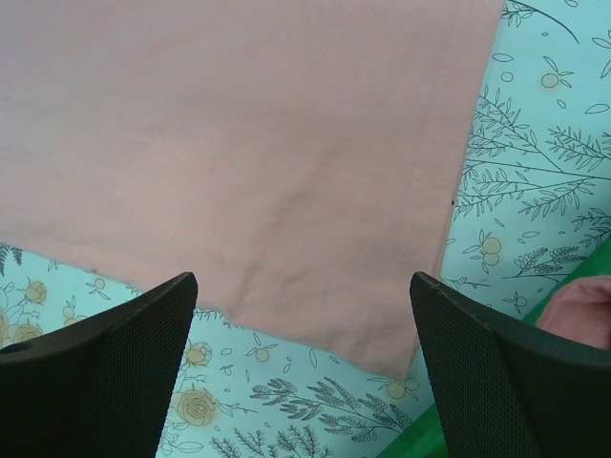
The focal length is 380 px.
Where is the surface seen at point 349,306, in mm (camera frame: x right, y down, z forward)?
(28, 46, 237)

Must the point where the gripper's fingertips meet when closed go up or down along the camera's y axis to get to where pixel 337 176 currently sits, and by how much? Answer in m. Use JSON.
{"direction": "up", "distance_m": 0.055}

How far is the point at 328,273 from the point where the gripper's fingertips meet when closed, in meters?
0.091

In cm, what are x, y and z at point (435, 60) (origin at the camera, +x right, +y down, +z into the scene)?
(7.6, -10.1, 21.8)

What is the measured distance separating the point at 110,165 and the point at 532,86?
27.5 cm

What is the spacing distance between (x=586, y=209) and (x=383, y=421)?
17.4 cm

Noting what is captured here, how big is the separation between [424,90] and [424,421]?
19.5cm

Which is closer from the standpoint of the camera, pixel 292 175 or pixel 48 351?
pixel 48 351

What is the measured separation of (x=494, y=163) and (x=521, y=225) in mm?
39

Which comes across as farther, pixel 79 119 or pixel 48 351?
pixel 79 119

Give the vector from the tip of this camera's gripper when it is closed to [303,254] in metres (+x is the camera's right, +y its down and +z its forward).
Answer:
(0.000, -0.006, 0.092)

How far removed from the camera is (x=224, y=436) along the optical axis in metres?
0.260

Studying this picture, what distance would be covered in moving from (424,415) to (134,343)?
19.3 centimetres

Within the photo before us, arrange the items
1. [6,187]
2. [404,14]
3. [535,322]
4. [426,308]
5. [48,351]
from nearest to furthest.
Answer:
[48,351] < [426,308] < [535,322] < [404,14] < [6,187]

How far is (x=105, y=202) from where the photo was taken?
0.268m

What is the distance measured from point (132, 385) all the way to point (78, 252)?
0.720 ft

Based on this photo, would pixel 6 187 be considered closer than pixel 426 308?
No

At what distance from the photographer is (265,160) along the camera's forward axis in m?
0.242

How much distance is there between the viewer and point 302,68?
0.234 metres

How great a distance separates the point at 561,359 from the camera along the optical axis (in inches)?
2.58

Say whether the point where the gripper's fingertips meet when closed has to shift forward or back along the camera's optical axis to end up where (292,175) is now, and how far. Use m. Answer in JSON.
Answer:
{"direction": "forward", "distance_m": 0.090}

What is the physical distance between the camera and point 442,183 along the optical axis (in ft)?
0.726

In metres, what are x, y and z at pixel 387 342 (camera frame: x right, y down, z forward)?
(0.051, 0.068, 0.234)

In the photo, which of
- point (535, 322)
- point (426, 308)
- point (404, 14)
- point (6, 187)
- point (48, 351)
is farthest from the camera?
point (6, 187)

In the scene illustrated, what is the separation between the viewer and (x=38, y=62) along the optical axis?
0.272 meters

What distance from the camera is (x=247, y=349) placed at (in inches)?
9.96

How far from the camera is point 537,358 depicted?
68mm
